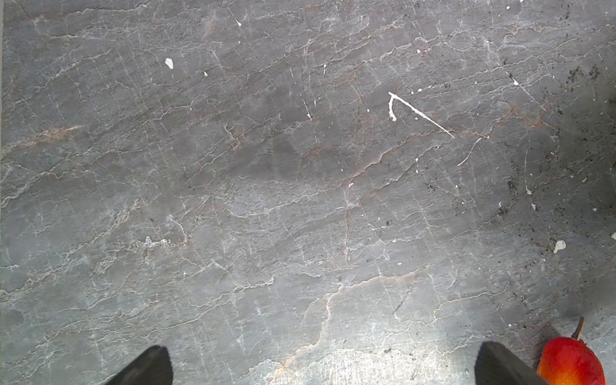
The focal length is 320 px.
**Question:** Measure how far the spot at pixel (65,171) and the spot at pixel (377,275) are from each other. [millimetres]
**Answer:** 281 mm

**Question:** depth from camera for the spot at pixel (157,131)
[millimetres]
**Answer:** 285 mm

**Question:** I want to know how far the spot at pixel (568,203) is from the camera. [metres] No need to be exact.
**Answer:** 0.27 m

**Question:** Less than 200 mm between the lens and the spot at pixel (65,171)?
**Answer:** no

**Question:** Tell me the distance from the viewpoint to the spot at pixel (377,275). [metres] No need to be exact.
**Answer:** 0.27 m

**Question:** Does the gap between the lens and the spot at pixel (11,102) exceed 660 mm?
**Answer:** no

